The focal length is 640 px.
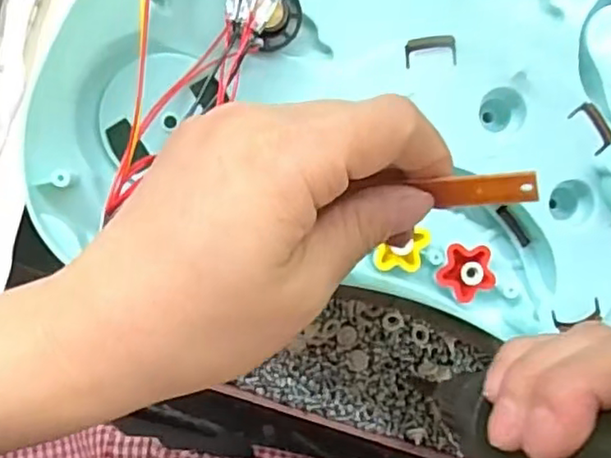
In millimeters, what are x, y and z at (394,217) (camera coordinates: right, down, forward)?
(27, -3, 194)

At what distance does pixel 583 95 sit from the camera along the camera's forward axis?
277 mm

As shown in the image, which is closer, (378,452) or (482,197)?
(482,197)

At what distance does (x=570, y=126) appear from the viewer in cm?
27.8

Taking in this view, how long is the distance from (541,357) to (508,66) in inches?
5.33

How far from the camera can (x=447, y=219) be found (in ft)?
0.955

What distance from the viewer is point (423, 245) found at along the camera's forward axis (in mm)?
282

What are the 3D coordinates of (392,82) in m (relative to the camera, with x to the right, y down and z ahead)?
(0.036, -0.061, 0.267)

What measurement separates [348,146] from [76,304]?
8.2 centimetres

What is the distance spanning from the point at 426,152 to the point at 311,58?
102 millimetres

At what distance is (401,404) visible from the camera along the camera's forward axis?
12.33 inches

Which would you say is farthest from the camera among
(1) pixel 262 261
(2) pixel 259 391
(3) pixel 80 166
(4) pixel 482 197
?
(2) pixel 259 391

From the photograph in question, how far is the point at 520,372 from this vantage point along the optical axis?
0.193 metres

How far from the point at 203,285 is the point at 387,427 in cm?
18.0

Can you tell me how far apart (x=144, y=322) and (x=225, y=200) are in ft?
0.123

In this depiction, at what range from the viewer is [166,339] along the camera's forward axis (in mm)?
164

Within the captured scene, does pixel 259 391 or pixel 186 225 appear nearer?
pixel 186 225

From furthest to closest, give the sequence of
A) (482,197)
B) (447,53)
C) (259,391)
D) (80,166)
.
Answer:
(259,391) → (447,53) → (80,166) → (482,197)

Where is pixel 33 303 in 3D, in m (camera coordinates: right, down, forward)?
(-0.072, 0.020, 0.170)

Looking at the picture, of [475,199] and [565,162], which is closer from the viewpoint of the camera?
[475,199]

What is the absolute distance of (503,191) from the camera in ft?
0.625

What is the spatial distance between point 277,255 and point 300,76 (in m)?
0.123

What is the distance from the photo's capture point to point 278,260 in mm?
165
